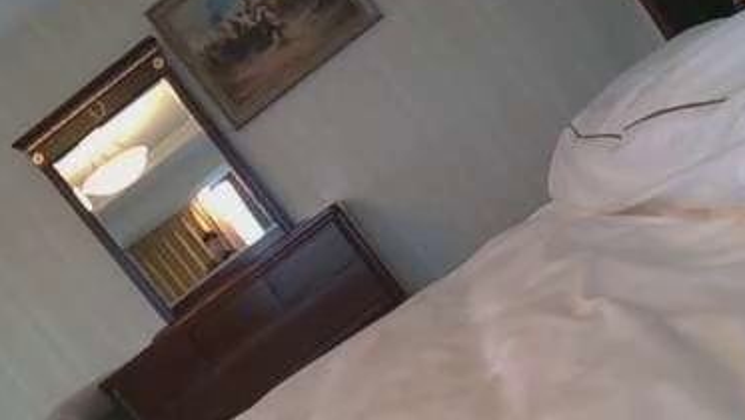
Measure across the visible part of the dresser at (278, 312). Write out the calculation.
Real span: about 112.9 cm
Opposite edges: (130, 415), (370, 249)
Span in the image = sqrt((370 - 130)^2 + (415 - 249)^2) = 292 px
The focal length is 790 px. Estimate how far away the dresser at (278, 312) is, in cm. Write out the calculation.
Depth = focal length * real span / span in the image = 790 * 112.9 / 292 = 305.4 cm
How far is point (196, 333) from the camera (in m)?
2.995
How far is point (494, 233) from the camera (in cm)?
347.0
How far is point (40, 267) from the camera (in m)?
3.371
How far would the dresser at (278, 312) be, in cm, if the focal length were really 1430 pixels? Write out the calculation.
Depth = focal length * real span / span in the image = 1430 * 112.9 / 292 = 552.9 cm
